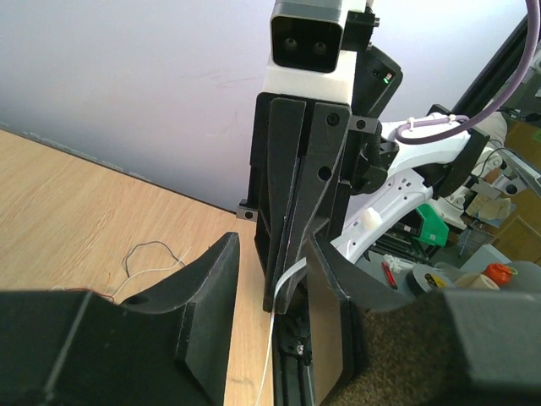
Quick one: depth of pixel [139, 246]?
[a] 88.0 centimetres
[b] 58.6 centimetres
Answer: b
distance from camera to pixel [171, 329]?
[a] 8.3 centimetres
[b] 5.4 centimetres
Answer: b
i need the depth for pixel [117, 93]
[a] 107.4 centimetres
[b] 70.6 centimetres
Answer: b
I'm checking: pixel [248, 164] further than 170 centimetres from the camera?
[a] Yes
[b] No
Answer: b
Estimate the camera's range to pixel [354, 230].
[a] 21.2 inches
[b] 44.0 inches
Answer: a
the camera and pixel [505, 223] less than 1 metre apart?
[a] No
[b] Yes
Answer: a
